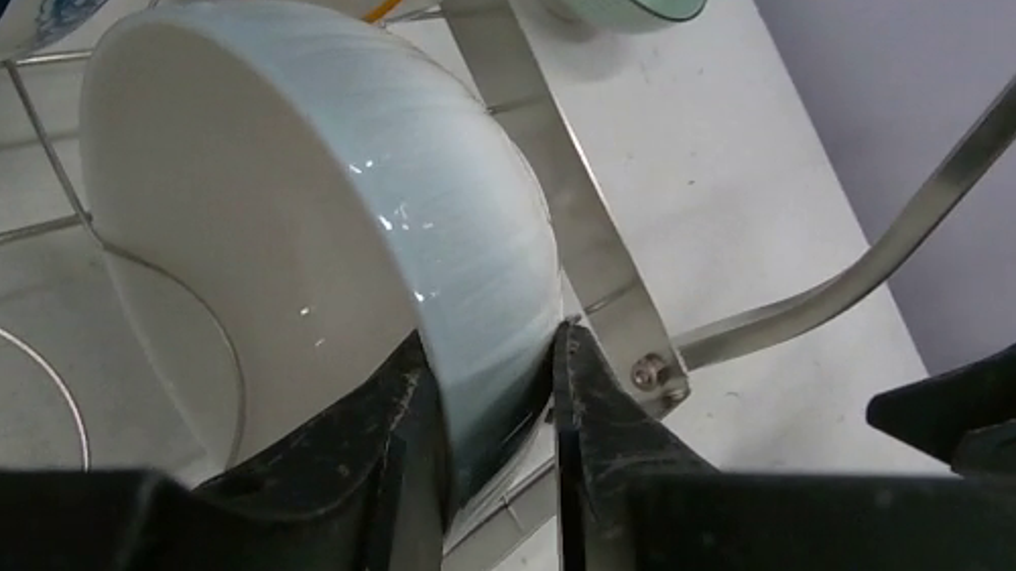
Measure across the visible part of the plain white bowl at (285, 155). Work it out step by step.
Physical size ≈ 9.1 cm
Edges: (192, 6), (487, 475)
Size in pixels = √((487 - 192)² + (475 - 6)²) = 554 px
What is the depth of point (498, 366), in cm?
12.5
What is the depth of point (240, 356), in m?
0.199
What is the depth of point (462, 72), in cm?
35.8
